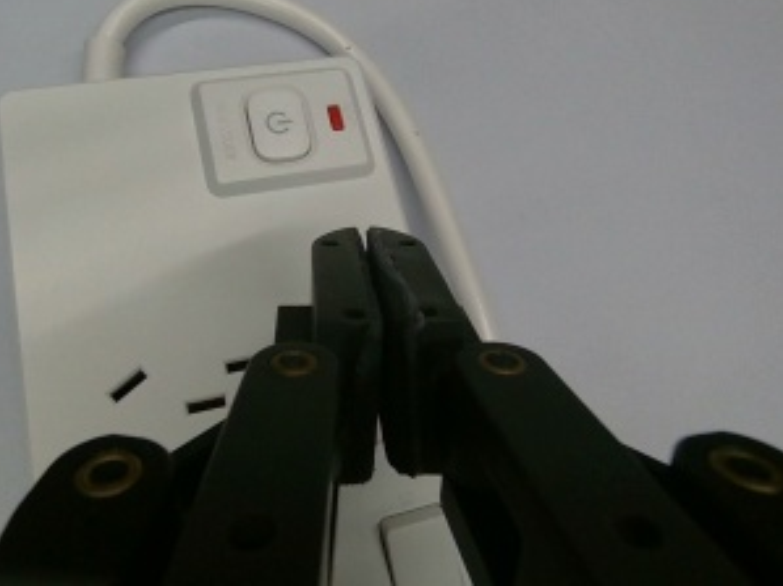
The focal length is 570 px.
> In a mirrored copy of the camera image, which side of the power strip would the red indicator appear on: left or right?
left
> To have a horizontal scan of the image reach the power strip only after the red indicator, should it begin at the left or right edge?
right
